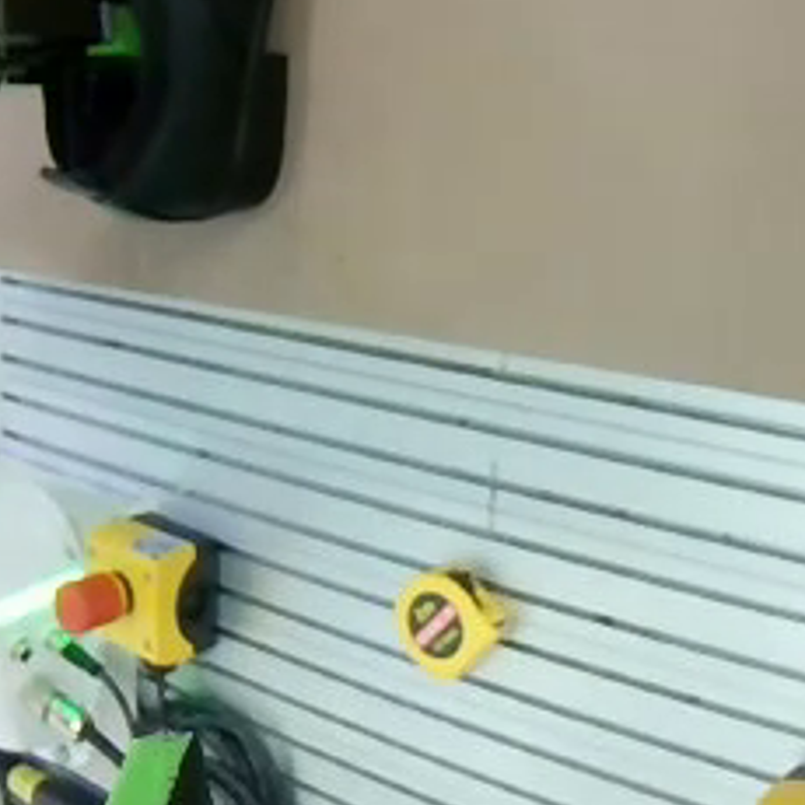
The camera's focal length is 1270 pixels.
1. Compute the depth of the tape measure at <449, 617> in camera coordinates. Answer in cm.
Along the camera's viewing axis, the tape measure at <449, 617> is 70.2 centimeters out.
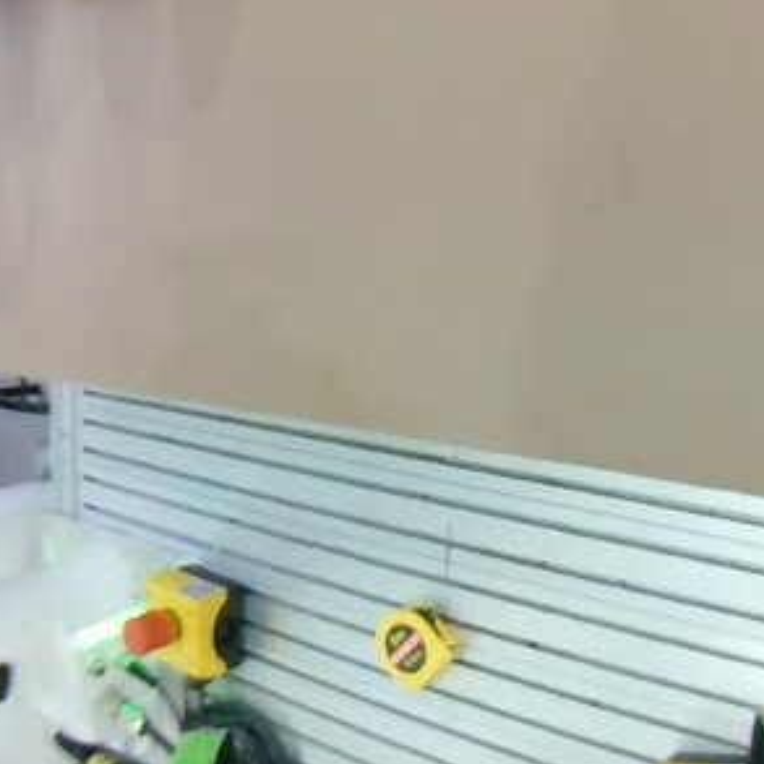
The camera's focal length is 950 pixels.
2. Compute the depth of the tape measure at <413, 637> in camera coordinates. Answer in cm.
Along the camera's viewing axis, the tape measure at <413, 637> is 70.5 centimeters out.
